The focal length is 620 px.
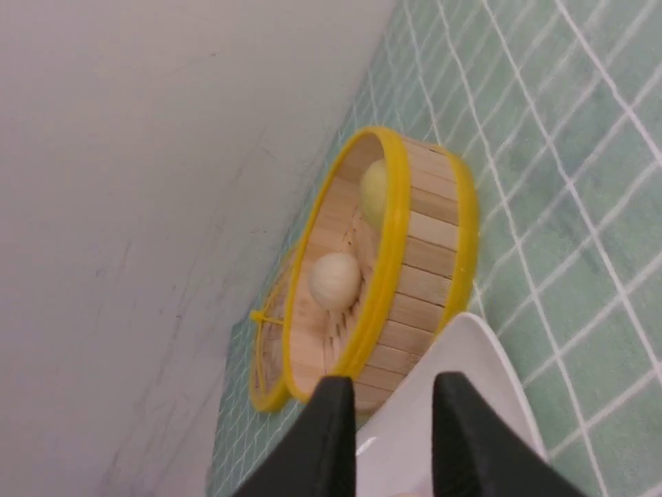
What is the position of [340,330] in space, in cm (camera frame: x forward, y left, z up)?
(54.7, -0.8, -7.2)

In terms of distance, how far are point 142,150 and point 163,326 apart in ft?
1.09

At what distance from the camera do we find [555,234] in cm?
33.7

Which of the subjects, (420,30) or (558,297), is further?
(420,30)

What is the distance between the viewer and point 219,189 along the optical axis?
0.94 meters

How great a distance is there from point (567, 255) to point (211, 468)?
86.3 centimetres

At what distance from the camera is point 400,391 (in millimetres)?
422

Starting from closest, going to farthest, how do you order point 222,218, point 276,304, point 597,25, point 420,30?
1. point 597,25
2. point 420,30
3. point 276,304
4. point 222,218

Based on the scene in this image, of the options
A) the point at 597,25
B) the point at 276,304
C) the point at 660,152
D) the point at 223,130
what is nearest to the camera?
the point at 660,152

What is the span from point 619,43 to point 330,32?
51.2cm

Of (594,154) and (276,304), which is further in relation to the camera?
(276,304)

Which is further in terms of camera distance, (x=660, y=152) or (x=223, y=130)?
(x=223, y=130)

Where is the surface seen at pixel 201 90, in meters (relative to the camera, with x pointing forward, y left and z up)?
(0.842, 0.170, 0.208)

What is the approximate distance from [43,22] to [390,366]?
641 millimetres

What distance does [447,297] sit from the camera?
0.41 meters

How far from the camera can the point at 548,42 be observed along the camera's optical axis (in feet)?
1.30

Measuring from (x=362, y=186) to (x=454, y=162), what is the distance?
7.4cm

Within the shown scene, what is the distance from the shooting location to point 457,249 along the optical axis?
409mm

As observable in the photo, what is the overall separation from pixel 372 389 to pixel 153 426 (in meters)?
0.89

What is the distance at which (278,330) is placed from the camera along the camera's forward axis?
784mm

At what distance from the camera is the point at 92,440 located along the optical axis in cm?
120.8

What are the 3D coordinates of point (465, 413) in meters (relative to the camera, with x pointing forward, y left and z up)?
(0.096, -0.021, -0.026)

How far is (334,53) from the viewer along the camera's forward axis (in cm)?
80.5
